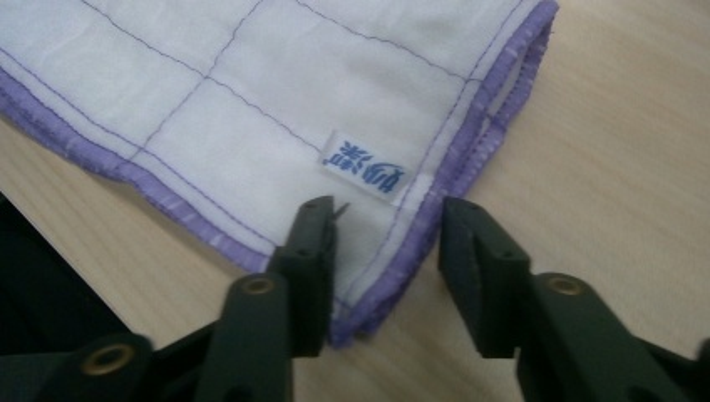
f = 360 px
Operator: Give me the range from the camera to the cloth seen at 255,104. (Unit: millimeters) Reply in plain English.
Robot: That's 127 mm.
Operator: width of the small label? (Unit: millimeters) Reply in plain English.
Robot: Something like 13 mm.
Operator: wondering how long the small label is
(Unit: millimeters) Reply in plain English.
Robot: 28 mm.
